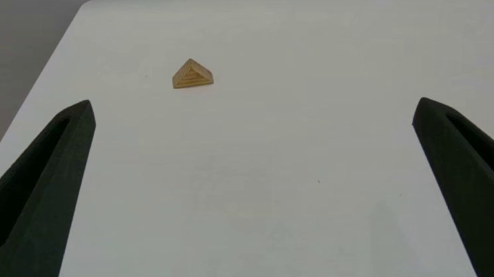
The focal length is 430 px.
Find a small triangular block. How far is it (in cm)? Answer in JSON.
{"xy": [193, 74], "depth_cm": 50.0}
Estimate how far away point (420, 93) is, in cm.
46.9
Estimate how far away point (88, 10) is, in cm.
68.0
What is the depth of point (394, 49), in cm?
54.1
